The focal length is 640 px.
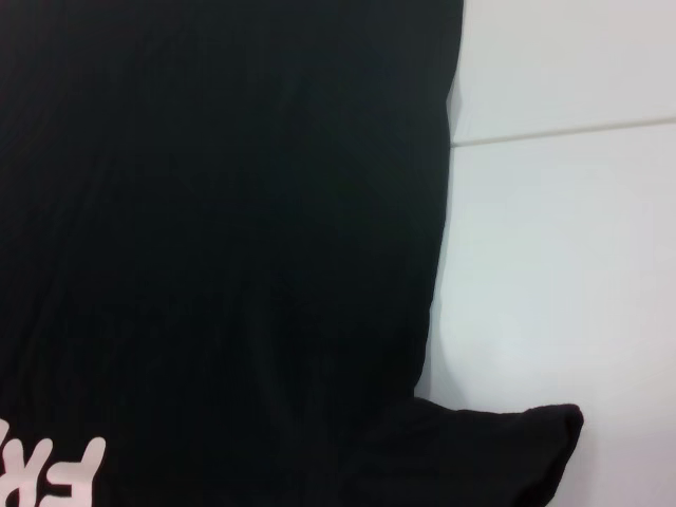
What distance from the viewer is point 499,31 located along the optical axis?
1.387 feet

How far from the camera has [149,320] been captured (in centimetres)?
39.1

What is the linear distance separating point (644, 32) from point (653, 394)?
225 millimetres

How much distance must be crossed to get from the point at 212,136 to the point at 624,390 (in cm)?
31.4

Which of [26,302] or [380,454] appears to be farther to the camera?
[26,302]

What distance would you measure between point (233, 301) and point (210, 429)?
7.5 centimetres

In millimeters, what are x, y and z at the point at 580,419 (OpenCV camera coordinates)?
(99, 69, 271)

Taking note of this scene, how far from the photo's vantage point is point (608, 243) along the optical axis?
322 mm

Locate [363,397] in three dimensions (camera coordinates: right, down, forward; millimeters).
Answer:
(10, 71, 319)

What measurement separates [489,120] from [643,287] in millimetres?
137

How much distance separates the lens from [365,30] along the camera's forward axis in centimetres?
46.3

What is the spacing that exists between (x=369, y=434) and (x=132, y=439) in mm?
136

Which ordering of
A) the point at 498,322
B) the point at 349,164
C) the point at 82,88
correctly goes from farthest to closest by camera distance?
the point at 82,88
the point at 349,164
the point at 498,322

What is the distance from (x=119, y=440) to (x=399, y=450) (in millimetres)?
160

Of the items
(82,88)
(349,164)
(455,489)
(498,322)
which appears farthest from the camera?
(82,88)

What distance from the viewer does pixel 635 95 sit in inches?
14.29

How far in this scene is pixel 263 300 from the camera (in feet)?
1.218

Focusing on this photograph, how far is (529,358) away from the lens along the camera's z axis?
30.5 centimetres

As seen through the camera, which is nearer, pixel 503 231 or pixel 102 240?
pixel 503 231

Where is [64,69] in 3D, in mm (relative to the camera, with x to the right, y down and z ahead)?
(-245, -164, 566)

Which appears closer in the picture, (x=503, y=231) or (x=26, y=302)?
(x=503, y=231)

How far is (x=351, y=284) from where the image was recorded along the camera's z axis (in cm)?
35.7

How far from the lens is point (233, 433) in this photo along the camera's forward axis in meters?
0.333
